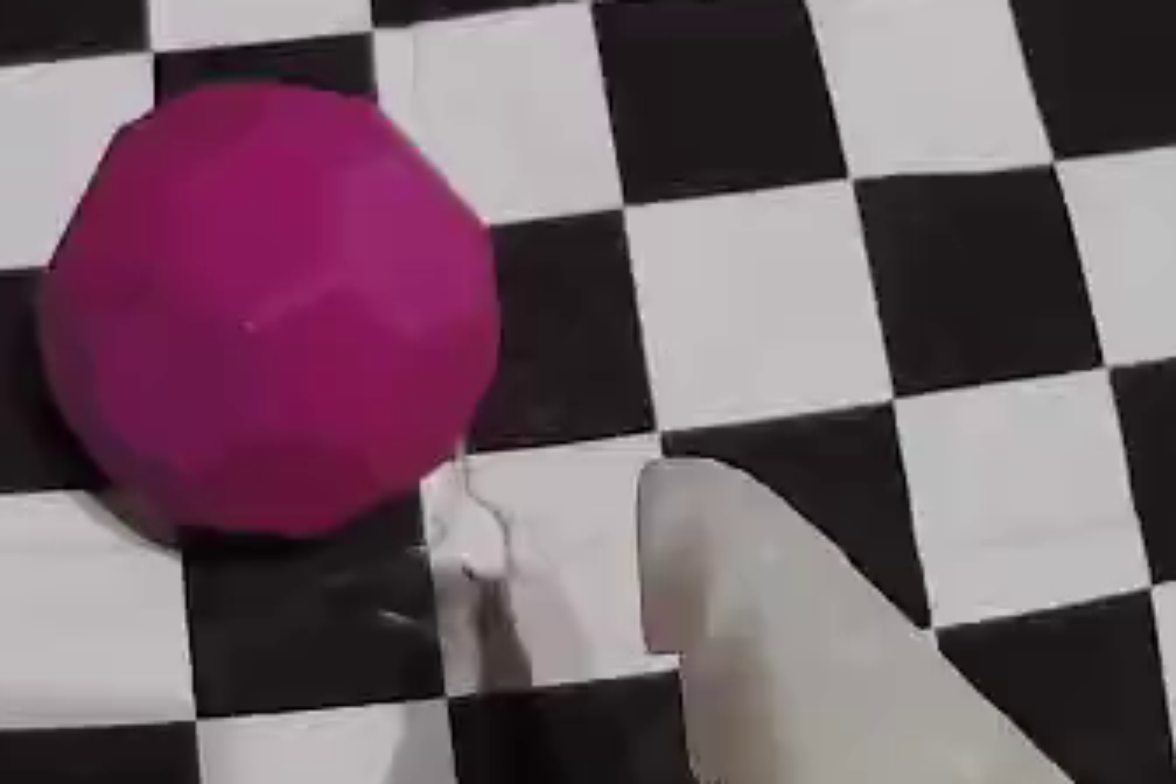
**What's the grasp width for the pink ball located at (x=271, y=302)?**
3.4 cm

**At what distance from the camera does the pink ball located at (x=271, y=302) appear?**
12.7 cm

